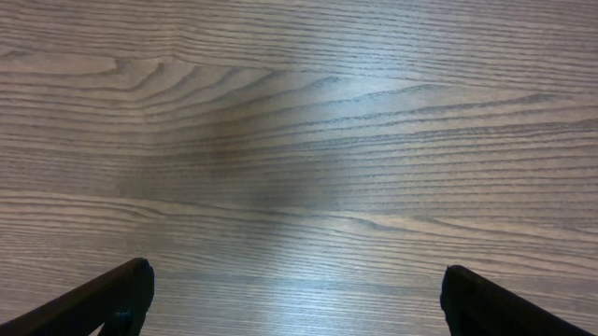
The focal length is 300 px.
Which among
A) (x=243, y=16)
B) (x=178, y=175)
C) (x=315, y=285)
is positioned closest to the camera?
(x=243, y=16)

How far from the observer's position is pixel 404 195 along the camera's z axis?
0.915 feet

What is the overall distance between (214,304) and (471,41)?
336 millimetres

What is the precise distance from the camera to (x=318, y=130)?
266 mm

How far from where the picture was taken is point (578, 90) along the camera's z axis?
0.26 meters

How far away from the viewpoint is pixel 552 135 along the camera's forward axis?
26.9cm

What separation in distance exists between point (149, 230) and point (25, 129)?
0.14 metres

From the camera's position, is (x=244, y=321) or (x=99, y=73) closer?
(x=99, y=73)

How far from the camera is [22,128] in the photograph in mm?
263

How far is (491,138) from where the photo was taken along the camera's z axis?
0.881 feet

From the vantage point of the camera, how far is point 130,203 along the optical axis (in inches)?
10.94

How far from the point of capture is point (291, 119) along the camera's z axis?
0.866ft

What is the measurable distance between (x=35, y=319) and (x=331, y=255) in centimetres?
25.2

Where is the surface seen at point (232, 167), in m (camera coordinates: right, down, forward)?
(-0.061, -0.001, 0.272)

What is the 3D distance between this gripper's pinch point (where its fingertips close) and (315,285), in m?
0.22

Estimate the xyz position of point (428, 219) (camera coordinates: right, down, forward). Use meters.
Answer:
(0.120, 0.048, 0.284)

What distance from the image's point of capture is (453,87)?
0.851 feet

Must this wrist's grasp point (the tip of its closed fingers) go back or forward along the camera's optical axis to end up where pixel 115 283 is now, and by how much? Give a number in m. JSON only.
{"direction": "back", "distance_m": 0.018}

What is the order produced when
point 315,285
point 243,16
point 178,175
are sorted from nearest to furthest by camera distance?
point 243,16, point 178,175, point 315,285

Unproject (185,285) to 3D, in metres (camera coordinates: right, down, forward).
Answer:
(-0.112, 0.114, 0.296)

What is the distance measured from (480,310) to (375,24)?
233 mm

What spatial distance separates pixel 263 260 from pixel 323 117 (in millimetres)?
147

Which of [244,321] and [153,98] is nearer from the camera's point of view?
[153,98]

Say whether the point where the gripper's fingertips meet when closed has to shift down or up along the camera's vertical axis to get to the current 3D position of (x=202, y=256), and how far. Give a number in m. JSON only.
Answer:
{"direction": "down", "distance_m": 0.050}

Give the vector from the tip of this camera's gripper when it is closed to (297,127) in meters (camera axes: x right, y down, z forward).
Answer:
(-0.001, -0.070, 0.170)

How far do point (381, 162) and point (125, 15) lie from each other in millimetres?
248

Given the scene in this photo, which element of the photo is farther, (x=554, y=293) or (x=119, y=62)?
(x=554, y=293)
